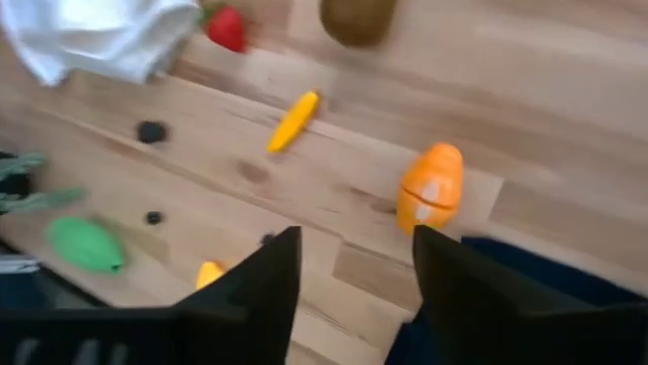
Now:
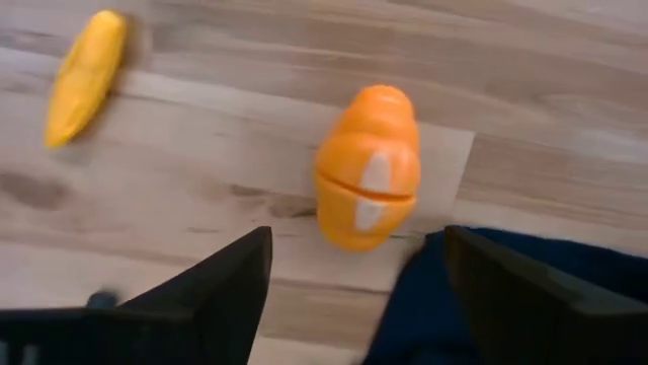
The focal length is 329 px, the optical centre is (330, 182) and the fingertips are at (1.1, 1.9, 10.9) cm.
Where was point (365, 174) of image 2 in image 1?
[424, 190]
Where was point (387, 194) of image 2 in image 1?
[434, 203]
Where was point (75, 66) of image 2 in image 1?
[291, 115]
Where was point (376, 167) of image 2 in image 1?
[431, 188]
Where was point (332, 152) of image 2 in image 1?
[409, 177]
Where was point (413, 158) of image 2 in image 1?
[455, 187]
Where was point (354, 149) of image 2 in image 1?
[422, 177]
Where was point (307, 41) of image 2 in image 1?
[413, 116]
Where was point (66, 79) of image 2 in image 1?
[285, 121]
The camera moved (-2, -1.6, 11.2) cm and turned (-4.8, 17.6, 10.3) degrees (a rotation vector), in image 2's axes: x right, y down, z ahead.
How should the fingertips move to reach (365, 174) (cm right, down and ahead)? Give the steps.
Same point in image 1: (424, 190)
Lens distortion: small
With the camera's turn undone = (424, 190) rotated by (4.8, -17.6, -10.3) degrees = (319, 155)
Parallax in x = 319 − 365 = -46 px
Pixels from centre = 319 − 330 = -11 px
Depth = (focal length × move right − pixels from centre × move ahead) ÷ parallax = (329 × (-2) − (-11) × 11.2) ÷ (-46) = (-658 − (-123.2)) ÷ (-46) = -534.8 ÷ (-46) = 11.6 cm
Right of the camera = (x − centre x) × depth ÷ focal length = (365 − 330) × 11.6 ÷ 329 = 1.2 cm
Down from the camera = (y − centre y) × depth ÷ focal length = (174 − 182) × 11.6 ÷ 329 = -0.3 cm
Offset = (right, down, depth) − fingertips = (1.2, -0.3, 11.6) − (1.1, 1.9, 10.9) = (0.1, -2.2, 0.7) cm
Between the fingers? maybe
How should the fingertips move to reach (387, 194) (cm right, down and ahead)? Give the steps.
Same point in image 1: (434, 203)
Lens distortion: small
With the camera's turn undone = (434, 203) rotated by (4.8, -17.6, -10.3) degrees = (330, 166)
Parallax in x = 330 − 387 = -57 px
Pixels from centre = 330 − 330 = 0 px
Depth = (focal length × move right − pixels from centre × move ahead) ÷ parallax = (329 × (-2) − 0 × 11.2) ÷ (-57) = (-658 − 0) ÷ (-57) = -658 ÷ (-57) = 11.5 cm
Right of the camera = (x − centre x) × depth ÷ focal length = (387 − 330) × 11.5 ÷ 329 = 2.0 cm
Down from the camera = (y − centre y) × depth ÷ focal length = (194 − 182) × 11.5 ÷ 329 = 0.4 cm
Offset = (right, down, depth) − fingertips = (2.0, 0.4, 11.5) − (1.1, 1.9, 10.9) = (0.9, -1.5, 0.6) cm
Between the fingers? maybe
